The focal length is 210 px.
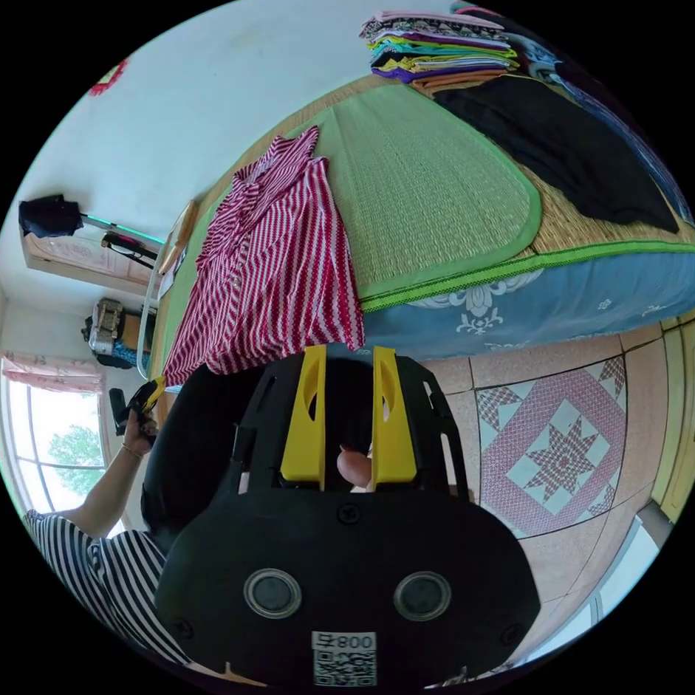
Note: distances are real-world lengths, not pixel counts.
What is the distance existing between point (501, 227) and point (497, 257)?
0.042m

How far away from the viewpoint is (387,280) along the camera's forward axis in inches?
9.13

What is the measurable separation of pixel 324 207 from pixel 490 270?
0.841 ft

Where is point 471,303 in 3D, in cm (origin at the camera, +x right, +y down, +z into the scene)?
(14.0, -5.0, 20.6)

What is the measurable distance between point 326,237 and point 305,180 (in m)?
0.200

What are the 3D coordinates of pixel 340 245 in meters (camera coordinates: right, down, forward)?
(-0.010, -0.137, 0.260)

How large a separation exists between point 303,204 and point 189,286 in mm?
660

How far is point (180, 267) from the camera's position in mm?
848

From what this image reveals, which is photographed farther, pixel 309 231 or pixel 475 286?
pixel 309 231

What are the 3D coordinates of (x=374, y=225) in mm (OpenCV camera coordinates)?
(36, -168, 256)

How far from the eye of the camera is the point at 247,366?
0.375 m

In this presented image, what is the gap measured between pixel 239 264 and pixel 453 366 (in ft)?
2.555

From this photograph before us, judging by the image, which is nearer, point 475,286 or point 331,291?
point 475,286

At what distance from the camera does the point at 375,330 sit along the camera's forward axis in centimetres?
27.3

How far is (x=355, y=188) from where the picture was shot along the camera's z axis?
288 mm

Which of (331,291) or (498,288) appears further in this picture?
(331,291)

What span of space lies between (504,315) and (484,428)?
62.1cm

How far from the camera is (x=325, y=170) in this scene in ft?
1.081

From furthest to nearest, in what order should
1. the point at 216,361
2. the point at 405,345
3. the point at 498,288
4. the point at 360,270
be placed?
the point at 216,361
the point at 405,345
the point at 360,270
the point at 498,288

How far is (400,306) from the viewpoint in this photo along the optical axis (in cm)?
23.0

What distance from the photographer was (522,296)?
17.9cm

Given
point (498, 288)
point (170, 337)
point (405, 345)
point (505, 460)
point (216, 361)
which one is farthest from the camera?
point (170, 337)

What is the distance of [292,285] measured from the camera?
12.23 inches
